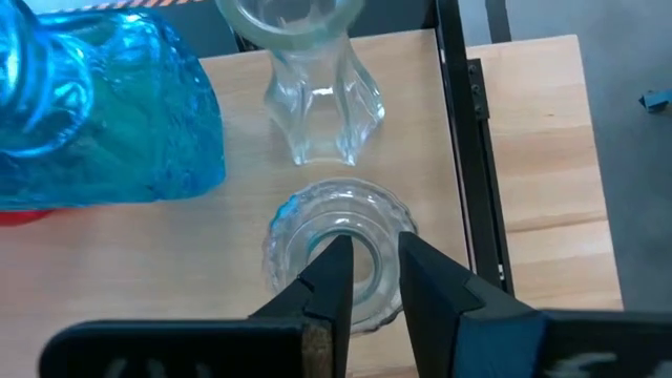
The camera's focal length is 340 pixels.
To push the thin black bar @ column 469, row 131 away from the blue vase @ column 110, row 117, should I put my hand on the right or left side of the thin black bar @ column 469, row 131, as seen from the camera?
Left.

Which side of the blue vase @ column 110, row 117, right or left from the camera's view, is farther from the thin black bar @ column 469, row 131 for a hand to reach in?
Left.

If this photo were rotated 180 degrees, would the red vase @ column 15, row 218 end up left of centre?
No.

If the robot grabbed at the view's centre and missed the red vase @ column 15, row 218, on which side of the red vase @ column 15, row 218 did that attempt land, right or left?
Right.

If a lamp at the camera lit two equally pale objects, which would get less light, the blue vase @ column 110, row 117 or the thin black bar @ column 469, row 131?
The thin black bar.

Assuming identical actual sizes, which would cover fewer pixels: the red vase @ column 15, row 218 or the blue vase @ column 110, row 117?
The red vase.

